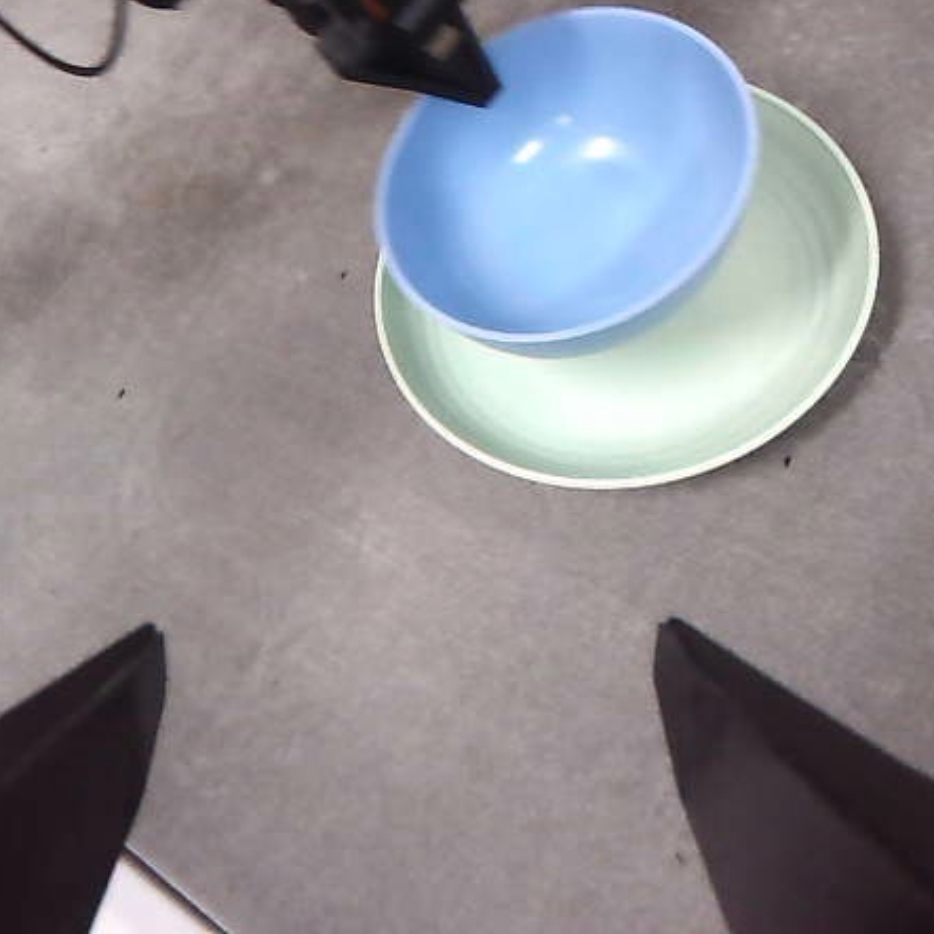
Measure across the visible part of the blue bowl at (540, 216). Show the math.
Actual size: about 14.5 cm
Opposite edges: (417, 302), (724, 54)
Apparent size = sqrt((724 - 417)^2 + (302 - 54)^2) = 395 px
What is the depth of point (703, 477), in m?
0.370
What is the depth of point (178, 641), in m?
0.400
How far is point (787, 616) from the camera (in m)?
0.341
